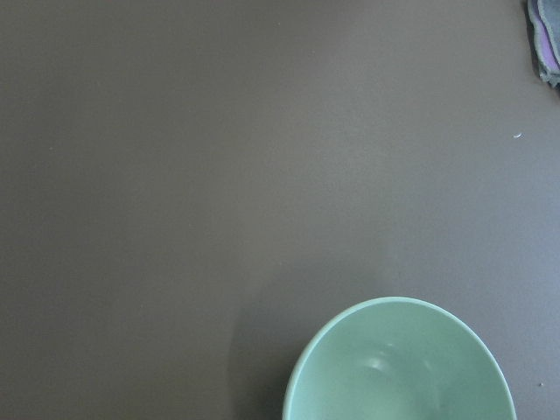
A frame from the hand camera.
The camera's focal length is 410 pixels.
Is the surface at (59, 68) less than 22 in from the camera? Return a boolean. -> True
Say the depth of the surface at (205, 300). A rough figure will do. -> I'd estimate 26 cm.
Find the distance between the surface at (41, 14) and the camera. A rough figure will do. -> The surface at (41, 14) sits about 29 cm away.
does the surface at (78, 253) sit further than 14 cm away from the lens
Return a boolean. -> True
